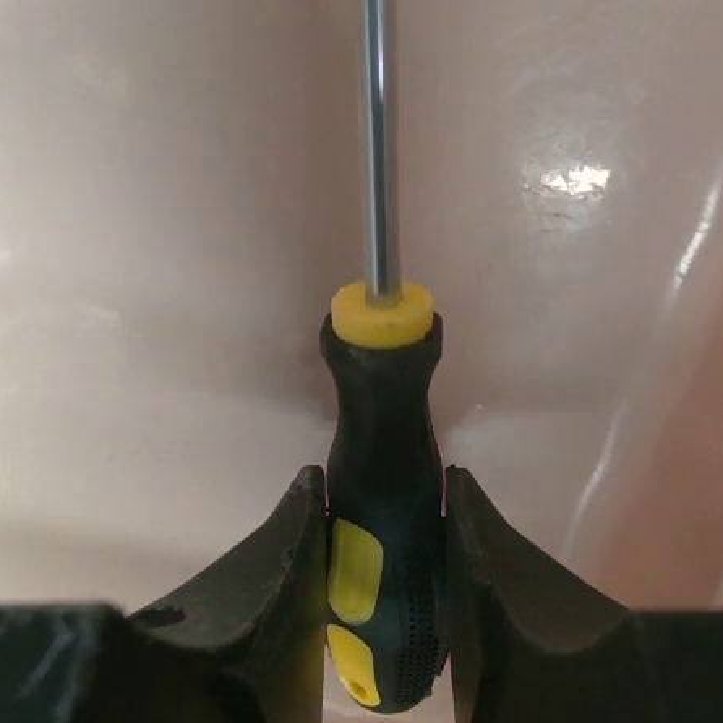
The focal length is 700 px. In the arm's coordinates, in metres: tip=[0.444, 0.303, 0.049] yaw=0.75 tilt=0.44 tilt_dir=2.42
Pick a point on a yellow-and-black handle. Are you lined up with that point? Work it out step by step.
Yellow-and-black handle: pixel (383, 422)
Where the gripper would land: (392, 479)
Offset right in the picture ≈ -0.001 m
Offset up in the picture ≈ 0.023 m
Picture right, in the arm's axes = (cos(yaw), sin(yaw)) = (cos(0.75), sin(0.75)) = (0.732, 0.682)
Picture up, in the arm's axes = (-sin(yaw), cos(yaw)) = (-0.682, 0.732)
Move = offset right · picture right + offset up · picture up = -0.001 · (0.732, 0.682) + 0.023 · (-0.682, 0.732) = (-0.016, 0.016) m
New position = tip + move = (0.444, 0.303) + (-0.016, 0.016) = (0.428, 0.319) m
Length of the move = √((-0.016)² + 0.016²) = 0.023 m
Lined up (within 0.02 m)? 0.023 ≥ 0.02, so no
